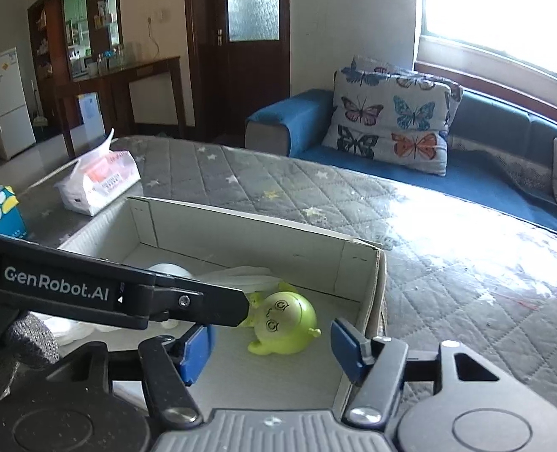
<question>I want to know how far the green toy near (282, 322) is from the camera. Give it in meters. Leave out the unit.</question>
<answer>0.219</answer>
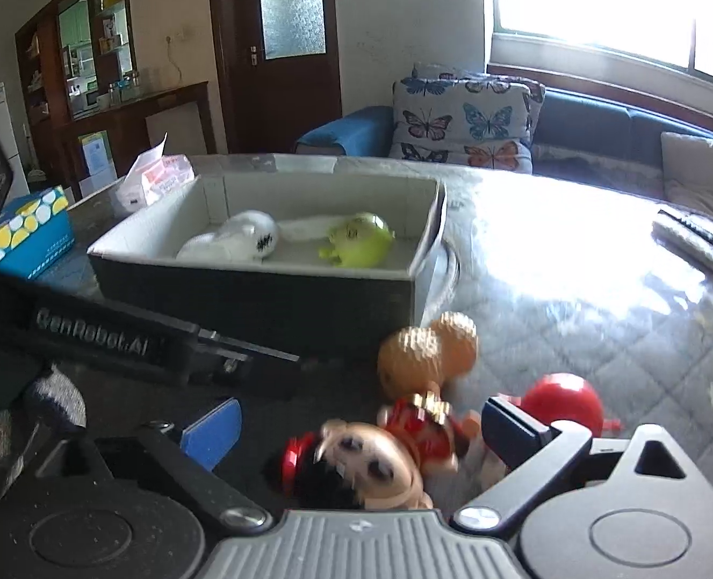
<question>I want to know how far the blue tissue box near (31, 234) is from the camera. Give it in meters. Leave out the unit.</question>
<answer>0.390</answer>
